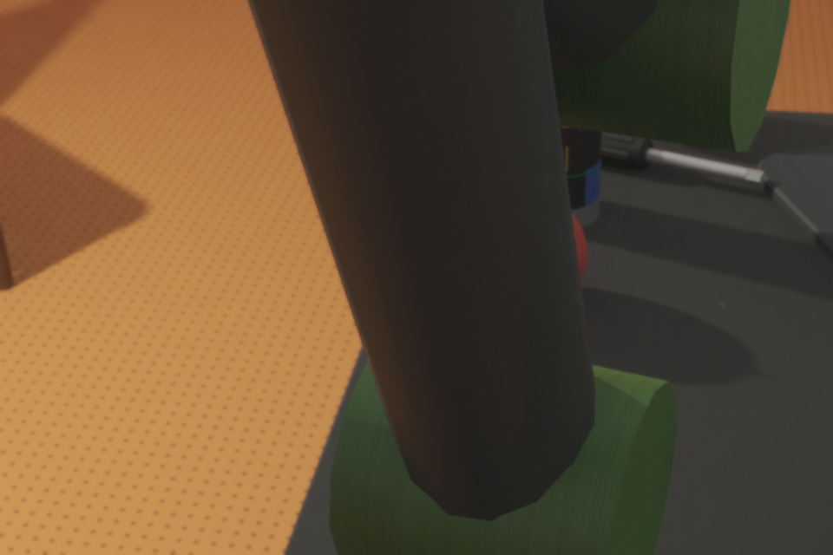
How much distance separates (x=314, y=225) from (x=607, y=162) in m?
1.508

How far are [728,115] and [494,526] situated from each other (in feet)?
0.535

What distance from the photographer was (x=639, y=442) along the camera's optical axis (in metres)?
0.502

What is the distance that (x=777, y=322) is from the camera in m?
0.818

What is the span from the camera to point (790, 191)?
0.924 metres

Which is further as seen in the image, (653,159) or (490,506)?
(653,159)

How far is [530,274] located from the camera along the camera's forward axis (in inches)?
16.22

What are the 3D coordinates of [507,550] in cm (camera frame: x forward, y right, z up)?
(50.0, 3.1, -9.3)

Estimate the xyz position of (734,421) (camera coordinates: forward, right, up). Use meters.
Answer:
(0.744, 0.162, -0.073)

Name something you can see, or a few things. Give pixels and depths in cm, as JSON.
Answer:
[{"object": "screwdriver", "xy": [646, 154], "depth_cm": 96.2}]

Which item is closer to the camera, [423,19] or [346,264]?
[423,19]

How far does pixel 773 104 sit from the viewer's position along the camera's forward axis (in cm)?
277.6

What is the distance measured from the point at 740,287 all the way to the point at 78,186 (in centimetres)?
193.3

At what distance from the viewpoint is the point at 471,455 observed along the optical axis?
0.468m

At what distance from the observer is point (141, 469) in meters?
1.922

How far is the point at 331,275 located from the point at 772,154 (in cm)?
140.1

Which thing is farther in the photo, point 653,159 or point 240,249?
point 240,249

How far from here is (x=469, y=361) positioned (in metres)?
0.429
